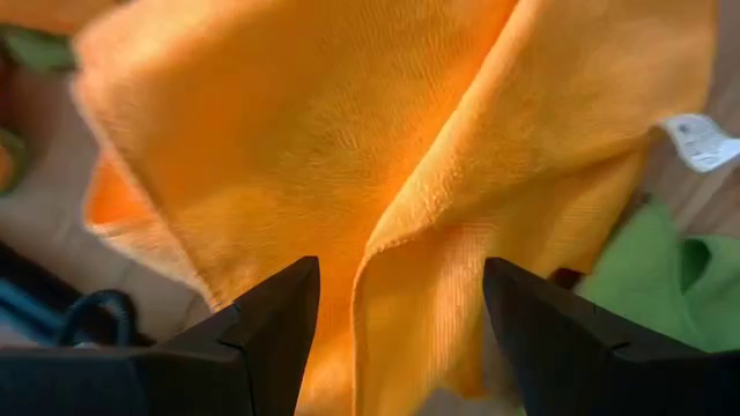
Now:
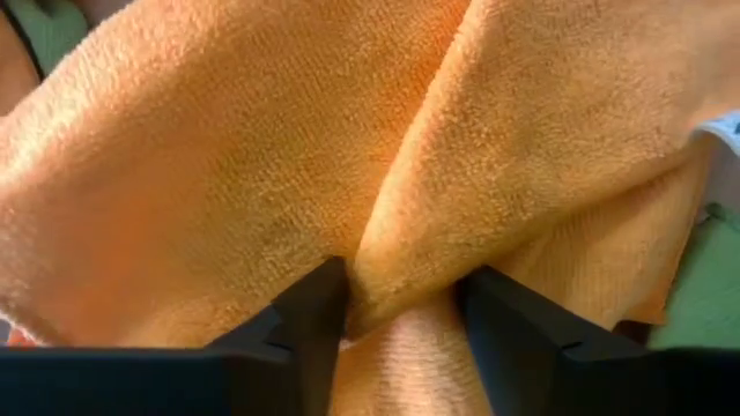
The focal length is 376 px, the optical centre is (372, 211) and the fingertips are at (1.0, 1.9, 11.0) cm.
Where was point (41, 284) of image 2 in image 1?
[151, 144]
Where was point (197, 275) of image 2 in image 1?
[257, 164]
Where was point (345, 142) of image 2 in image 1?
[389, 84]
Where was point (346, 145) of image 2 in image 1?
[389, 86]
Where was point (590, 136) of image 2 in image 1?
[585, 117]
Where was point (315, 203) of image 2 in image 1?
[356, 127]
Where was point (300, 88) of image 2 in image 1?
[364, 34]
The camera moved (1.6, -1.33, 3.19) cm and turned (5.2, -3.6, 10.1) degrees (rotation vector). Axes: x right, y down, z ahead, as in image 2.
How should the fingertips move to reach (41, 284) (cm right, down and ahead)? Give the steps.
In image 1: (151, 144)
Lens distortion: small
Corrected for the turn = (151, 144) rotated by (-5.2, 3.6, -10.1) degrees = (178, 216)
Disparity in x = 178 − 41 = 137 px
Pixels from centre = 178 − 372 = -194 px
Depth = (focal length × move right − pixels from centre × move ahead) ÷ disparity = (376 × 1.6 − (-194) × 3.19) ÷ 137 = (601.6 − (-618.86)) ÷ 137 = 1220.46 ÷ 137 = 8.9 cm
Right of the camera ≈ -8.0 cm
Down from the camera ≈ 1.8 cm
From the fingertips = (right, down, depth) − fingertips = (-8.0, 1.8, 8.9) − (1.0, 1.9, 11.0) = (-9.0, -0.1, -2.1) cm
If I closed now, would that point be between the fingertips? no
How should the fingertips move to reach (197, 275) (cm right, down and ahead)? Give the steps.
In image 1: (257, 164)
Lens distortion: small
Corrected for the turn = (257, 164) rotated by (-5.2, 3.6, -10.1) degrees = (279, 217)
Disparity in x = 279 − 197 = 82 px
Pixels from centre = 279 − 372 = -93 px
Depth = (focal length × move right − pixels from centre × move ahead) ÷ disparity = (376 × 1.6 − (-93) × 3.19) ÷ 82 = (601.6 − (-296.67)) ÷ 82 = 898.27 ÷ 82 = 11.0 cm
Right of the camera = (x − centre x) × depth ÷ focal length = (197 − 372) × 11.0 ÷ 376 = -5.1 cm
Down from the camera = (y − centre y) × depth ÷ focal length = (275 − 211) × 11.0 ÷ 376 = 1.9 cm
From the fingertips = (right, down, depth) − fingertips = (-5.1, 1.9, 11.0) − (1.0, 1.9, 11.0) = (-6.1, 0.0, 0.0) cm
If I closed now, would that point be between the fingertips? no
